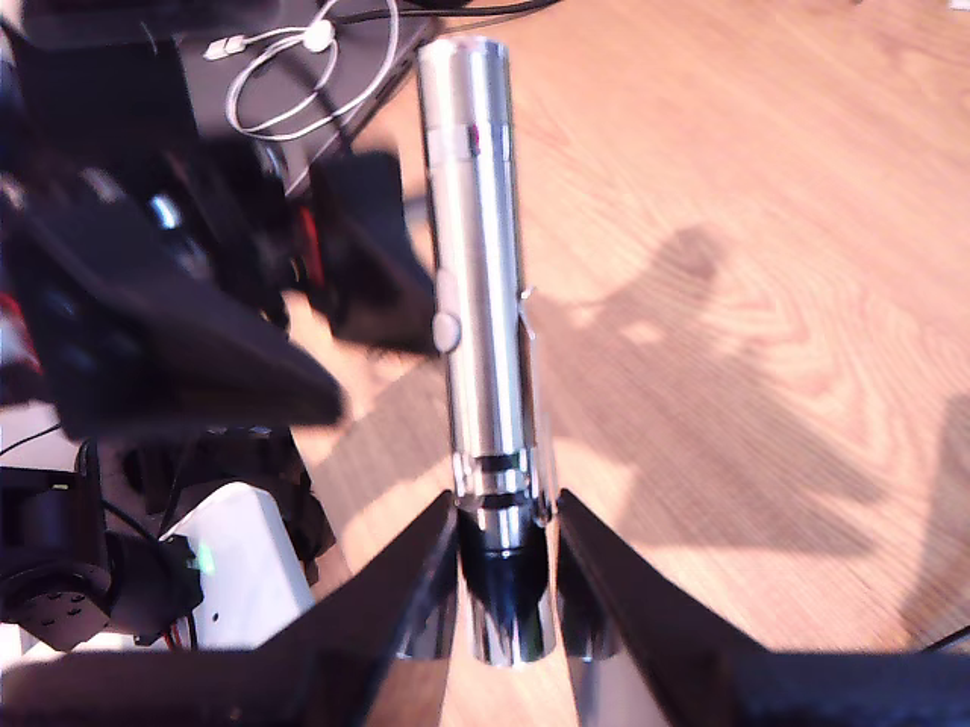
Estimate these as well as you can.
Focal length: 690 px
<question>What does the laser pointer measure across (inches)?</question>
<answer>0.6 inches</answer>
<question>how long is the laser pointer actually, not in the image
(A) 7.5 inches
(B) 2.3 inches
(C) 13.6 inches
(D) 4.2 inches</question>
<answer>D</answer>
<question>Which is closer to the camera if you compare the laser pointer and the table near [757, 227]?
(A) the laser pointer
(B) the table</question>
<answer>A</answer>
